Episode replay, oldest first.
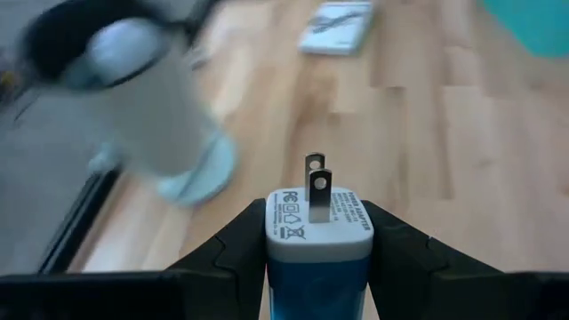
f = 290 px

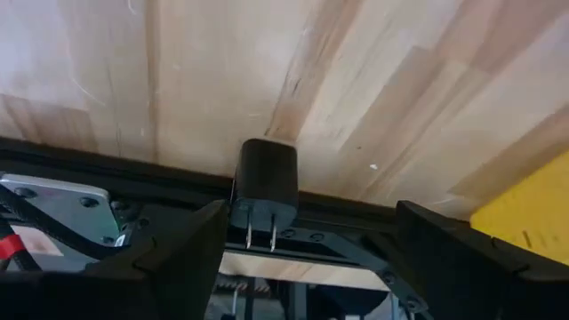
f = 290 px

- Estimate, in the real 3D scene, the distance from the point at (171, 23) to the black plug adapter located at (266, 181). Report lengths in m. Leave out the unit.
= 0.080
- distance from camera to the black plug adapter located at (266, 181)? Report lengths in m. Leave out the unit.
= 0.145
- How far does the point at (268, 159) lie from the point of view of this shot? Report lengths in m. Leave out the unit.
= 0.151
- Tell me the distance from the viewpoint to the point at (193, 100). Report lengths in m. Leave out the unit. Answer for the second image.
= 0.136
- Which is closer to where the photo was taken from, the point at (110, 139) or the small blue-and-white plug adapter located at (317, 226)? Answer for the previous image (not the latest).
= small blue-and-white plug adapter located at (317, 226)
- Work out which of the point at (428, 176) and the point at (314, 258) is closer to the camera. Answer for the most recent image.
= point at (428, 176)
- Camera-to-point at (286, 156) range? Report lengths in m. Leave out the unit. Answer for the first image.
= 0.348
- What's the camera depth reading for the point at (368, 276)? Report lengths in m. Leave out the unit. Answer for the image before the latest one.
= 0.086
